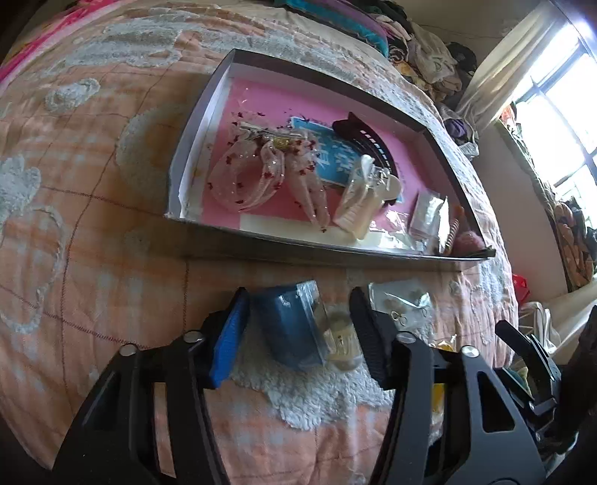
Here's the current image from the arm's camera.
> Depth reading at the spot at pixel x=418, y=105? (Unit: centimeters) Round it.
49 cm
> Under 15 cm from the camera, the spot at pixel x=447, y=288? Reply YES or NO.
NO
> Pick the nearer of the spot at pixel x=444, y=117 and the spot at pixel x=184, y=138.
the spot at pixel x=184, y=138
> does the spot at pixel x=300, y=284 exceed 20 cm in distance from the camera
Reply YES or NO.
NO
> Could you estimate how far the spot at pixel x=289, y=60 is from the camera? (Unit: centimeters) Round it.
29 cm
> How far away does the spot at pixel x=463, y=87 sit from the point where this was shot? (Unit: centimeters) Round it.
114 cm
